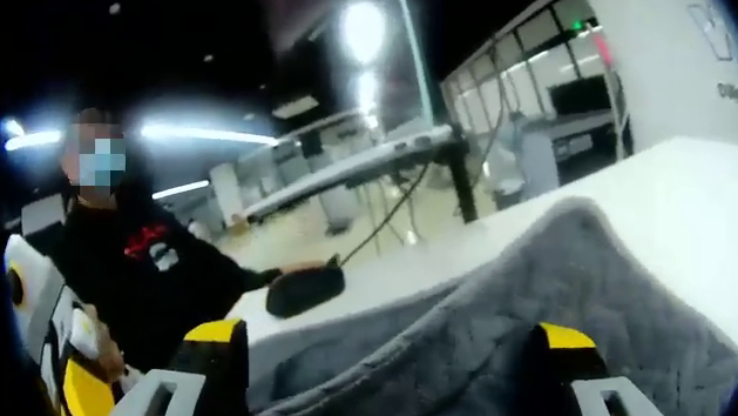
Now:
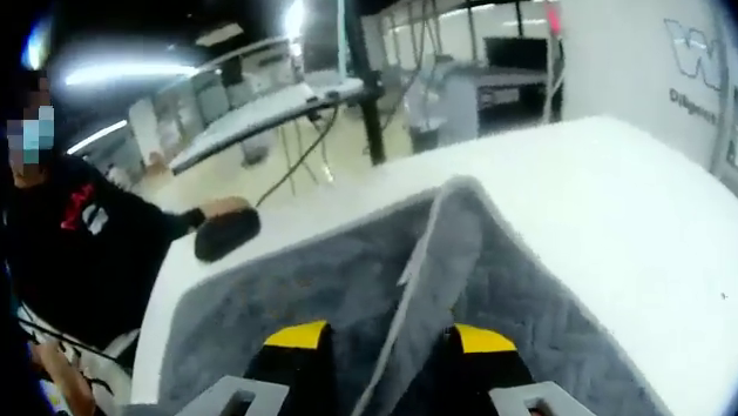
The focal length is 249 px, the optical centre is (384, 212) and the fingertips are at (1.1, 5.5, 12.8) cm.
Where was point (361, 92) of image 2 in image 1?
[450, 140]
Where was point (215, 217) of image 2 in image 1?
[292, 273]
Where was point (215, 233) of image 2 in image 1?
[291, 287]
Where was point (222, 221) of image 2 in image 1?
[300, 276]
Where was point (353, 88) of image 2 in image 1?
[442, 134]
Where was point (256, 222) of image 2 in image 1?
[340, 281]
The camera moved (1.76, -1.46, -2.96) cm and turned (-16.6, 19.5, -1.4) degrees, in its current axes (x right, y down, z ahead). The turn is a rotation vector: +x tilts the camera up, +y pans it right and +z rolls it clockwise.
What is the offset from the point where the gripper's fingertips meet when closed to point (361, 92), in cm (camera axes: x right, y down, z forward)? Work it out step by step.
Same point in image 1: (450, 140)
Lens distortion: too large to triangulate
Depth by eye ≈ 29.0 cm
Right of the camera ≈ -2.9 cm
Down from the camera ≈ -15.2 cm
Offset = (right, down, depth) − fingertips = (-2.9, -15.2, 29.0) − (1.1, 5.5, 12.8) = (-4.0, -20.7, 16.2) cm
Between the fingers? no
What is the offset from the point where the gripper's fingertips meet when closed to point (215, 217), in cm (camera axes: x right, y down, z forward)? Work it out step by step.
Same point in image 1: (292, 273)
Lens distortion: too large to triangulate
Depth by eye ≈ 25.4 cm
Right of the camera ≈ -20.8 cm
Down from the camera ≈ 0.7 cm
Offset = (right, down, depth) − fingertips = (-20.8, 0.7, 25.4) − (1.1, 5.5, 12.8) = (-21.9, -4.8, 12.6) cm
Between the fingers? no
